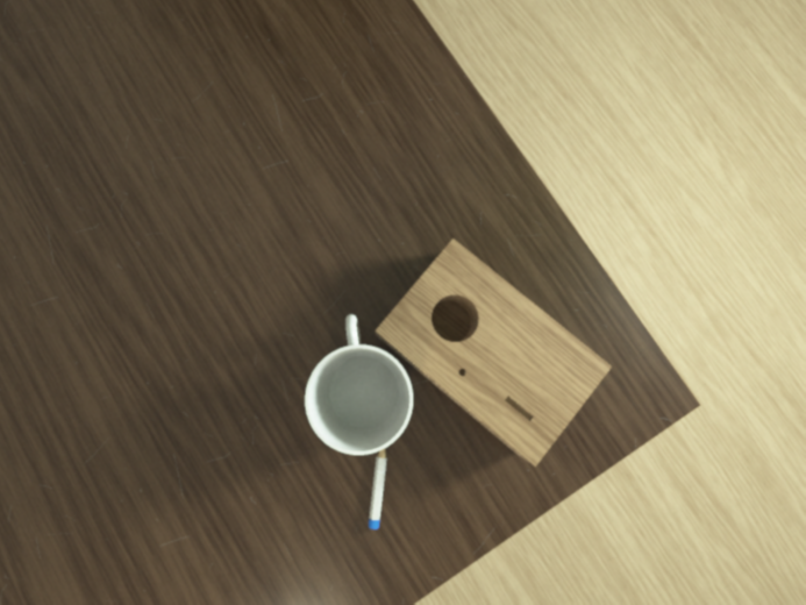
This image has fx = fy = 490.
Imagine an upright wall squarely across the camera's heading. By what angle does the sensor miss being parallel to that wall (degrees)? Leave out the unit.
83
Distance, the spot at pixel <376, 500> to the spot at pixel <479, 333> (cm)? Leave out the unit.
20.9
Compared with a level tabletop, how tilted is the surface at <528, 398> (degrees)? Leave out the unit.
0
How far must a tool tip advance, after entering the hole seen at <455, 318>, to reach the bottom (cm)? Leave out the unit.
4.7
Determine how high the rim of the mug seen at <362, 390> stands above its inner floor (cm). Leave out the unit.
10.1
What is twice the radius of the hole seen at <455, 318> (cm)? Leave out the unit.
4.7
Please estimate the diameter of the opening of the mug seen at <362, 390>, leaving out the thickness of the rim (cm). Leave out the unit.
9.1
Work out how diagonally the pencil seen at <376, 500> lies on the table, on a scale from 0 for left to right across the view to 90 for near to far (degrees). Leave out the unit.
83
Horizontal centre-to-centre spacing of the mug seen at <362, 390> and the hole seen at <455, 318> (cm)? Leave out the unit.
11.9
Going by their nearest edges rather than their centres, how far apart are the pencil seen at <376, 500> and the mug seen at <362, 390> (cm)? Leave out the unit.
1.2
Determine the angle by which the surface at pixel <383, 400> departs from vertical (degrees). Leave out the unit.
90
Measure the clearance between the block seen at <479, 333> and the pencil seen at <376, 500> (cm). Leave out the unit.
7.9
